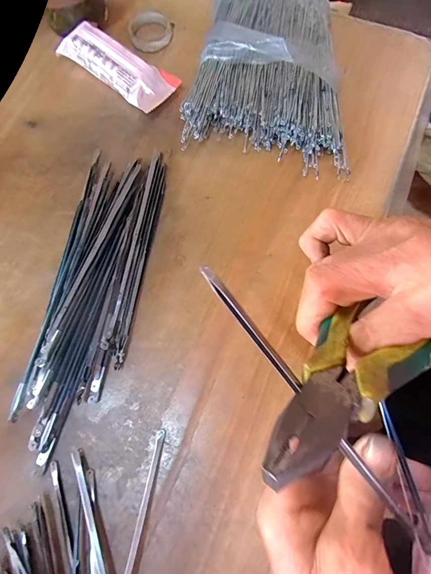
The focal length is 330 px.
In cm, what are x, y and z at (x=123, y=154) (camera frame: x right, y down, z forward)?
(-8.9, -12.9, 32.0)

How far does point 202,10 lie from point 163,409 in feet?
1.442

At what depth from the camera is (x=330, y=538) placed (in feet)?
0.498

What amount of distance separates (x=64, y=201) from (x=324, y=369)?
0.274 metres

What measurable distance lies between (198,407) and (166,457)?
40 mm

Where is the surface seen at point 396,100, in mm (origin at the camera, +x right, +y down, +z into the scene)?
(181, -187, 332)

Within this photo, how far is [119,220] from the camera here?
0.286 m

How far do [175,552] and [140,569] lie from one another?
24 millimetres

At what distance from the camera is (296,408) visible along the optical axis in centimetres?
13.0

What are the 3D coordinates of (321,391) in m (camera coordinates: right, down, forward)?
(0.043, 0.043, 0.135)

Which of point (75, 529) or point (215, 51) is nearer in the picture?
point (75, 529)

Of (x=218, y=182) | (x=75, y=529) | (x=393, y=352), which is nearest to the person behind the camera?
(x=393, y=352)

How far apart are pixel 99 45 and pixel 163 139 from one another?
11.1 cm

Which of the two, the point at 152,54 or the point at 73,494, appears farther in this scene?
the point at 152,54

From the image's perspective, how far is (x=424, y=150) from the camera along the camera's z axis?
0.403 m

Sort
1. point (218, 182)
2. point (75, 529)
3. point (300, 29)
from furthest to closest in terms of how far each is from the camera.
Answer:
point (300, 29) → point (218, 182) → point (75, 529)

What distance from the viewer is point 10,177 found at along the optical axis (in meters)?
0.314

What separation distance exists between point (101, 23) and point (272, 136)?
0.241 metres

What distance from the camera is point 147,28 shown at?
36.9cm

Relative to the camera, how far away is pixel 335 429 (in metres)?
0.122

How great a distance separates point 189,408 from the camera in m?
0.250

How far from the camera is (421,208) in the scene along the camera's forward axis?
0.518m

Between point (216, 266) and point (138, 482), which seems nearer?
point (138, 482)
